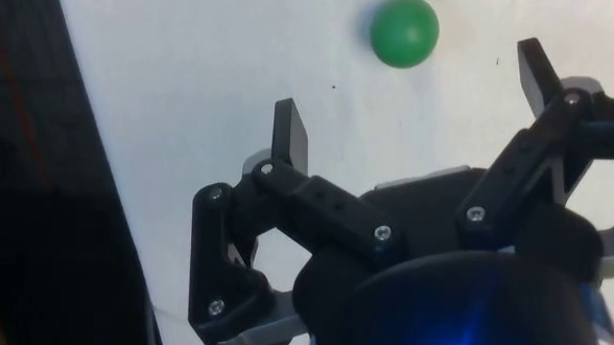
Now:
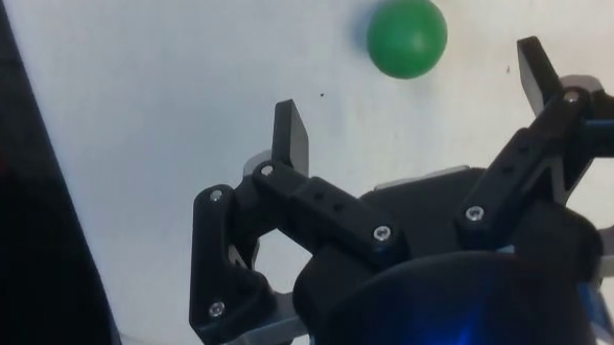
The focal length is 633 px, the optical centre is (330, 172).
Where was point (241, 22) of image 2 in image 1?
[262, 23]
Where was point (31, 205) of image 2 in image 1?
[74, 217]
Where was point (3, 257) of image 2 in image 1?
[48, 266]
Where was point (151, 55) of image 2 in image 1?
[186, 54]
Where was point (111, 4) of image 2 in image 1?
[151, 10]
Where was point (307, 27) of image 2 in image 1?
[319, 26]
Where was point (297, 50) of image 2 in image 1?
[310, 47]
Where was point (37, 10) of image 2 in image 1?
[89, 16]
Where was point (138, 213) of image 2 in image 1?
[173, 199]
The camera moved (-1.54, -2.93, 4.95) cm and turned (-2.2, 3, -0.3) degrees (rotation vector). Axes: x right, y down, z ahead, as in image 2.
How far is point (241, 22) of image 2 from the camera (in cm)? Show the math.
Same point in image 1: (262, 23)
Lens distortion: small
Corrected for the turn = (262, 23) rotated by (2.2, -3, 0.3) degrees = (228, -5)
Disparity in y = -5 - 22 = -27 px
Pixels from centre = -5 - 172 = -177 px
Depth = (focal length · move down - pixels from centre · move ahead) / disparity = (633 · (-2.93) - (-177) · 4.95) / (-27) = (-1854.69 - (-876.15)) / (-27) = -978.54 / (-27) = 36.2 cm
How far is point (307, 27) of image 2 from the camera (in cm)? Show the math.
Same point in image 1: (319, 26)
Lens distortion: small
Corrected for the turn = (319, 26) rotated by (2.2, -3, 0.3) degrees = (286, 0)
Disparity in y = 0 - 27 = -27 px
Pixels from centre = 0 - 172 = -172 px
Depth = (focal length · move down - pixels from centre · move ahead) / disparity = (633 · (-2.93) - (-172) · 4.95) / (-27) = (-1854.69 - (-851.4)) / (-27) = -1003.29 / (-27) = 37.2 cm
